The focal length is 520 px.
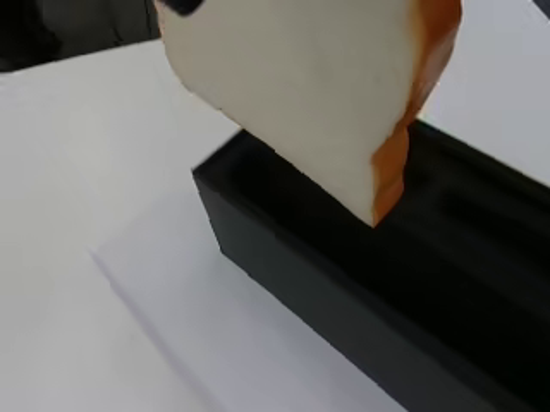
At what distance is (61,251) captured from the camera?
45.4 centimetres

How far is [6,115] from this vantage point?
0.562 metres

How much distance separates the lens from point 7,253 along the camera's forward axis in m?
0.459

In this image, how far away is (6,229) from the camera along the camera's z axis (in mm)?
474

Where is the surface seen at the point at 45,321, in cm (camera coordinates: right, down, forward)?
(-18.3, 9.2, 41.6)

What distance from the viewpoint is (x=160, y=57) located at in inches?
23.46

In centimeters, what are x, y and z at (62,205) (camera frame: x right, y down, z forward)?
(-19.7, -0.1, 48.3)

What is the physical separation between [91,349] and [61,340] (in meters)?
0.028

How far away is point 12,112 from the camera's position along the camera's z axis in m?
0.565

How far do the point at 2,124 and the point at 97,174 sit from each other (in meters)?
0.140

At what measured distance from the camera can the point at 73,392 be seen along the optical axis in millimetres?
380

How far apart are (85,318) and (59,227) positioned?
99 millimetres

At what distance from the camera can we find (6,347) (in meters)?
0.406

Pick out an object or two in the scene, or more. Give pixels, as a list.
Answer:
- bread (301, 95)
